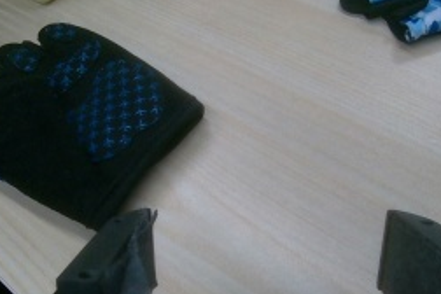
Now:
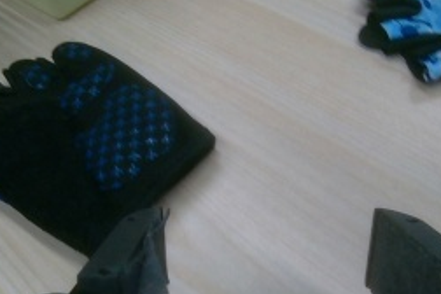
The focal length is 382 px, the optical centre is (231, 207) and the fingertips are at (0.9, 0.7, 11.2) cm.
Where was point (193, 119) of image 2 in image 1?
[181, 90]
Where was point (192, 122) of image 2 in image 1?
[181, 92]
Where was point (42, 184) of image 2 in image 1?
[35, 158]
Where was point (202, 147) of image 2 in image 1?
[191, 116]
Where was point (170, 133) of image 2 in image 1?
[159, 104]
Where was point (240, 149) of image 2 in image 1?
[229, 117]
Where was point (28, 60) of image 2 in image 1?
[15, 44]
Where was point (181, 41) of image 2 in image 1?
[165, 17]
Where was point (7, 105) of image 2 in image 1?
out of view
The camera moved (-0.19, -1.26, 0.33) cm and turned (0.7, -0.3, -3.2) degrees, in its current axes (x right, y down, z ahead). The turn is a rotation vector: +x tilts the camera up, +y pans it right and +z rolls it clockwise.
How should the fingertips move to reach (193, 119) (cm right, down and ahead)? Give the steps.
Match in image 1: (181, 90)
Lens distortion: small
Corrected for the turn = (181, 90) rotated by (-0.7, 0.3, 3.2) degrees = (190, 93)
Shift in y = 93 - 119 = -26 px
Pixels from centre = 93 - 207 = -114 px
Depth = (focal length · move down - pixels from centre · move ahead) / shift = (382 · (-1.26) - (-114) · 0.33) / (-26) = (-481.32 - (-37.62)) / (-26) = -443.7 / (-26) = 17.1 cm
Right of the camera = (x - centre x) · depth / focal length = (193 - 231) · 17.1 / 382 = -1.7 cm
Down from the camera = (y - centre y) · depth / focal length = (119 - 207) · 17.1 / 382 = -3.9 cm
Offset = (right, down, depth) - fingertips = (-1.7, -3.9, 17.1) - (0.9, 0.7, 11.2) = (-2.6, -4.6, 5.9) cm
Would the fingertips close on that exact spot? no
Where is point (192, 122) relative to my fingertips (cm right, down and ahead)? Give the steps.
Match in image 1: (181, 92)
Lens distortion: small
Corrected for the turn = (181, 92) rotated by (-0.7, 0.3, 3.2) degrees = (190, 95)
Shift in y = 95 - 122 = -27 px
Pixels from centre = 95 - 207 = -112 px
Depth = (focal length · move down - pixels from centre · move ahead) / shift = (382 · (-1.26) - (-112) · 0.33) / (-27) = (-481.32 - (-36.96)) / (-27) = -444.36 / (-27) = 16.5 cm
Right of the camera = (x - centre x) · depth / focal length = (192 - 231) · 16.5 / 382 = -1.7 cm
Down from the camera = (y - centre y) · depth / focal length = (122 - 207) · 16.5 / 382 = -3.7 cm
Offset = (right, down, depth) - fingertips = (-1.7, -3.7, 16.5) - (0.9, 0.7, 11.2) = (-2.6, -4.4, 5.3) cm
Would the fingertips close on that exact spot? no
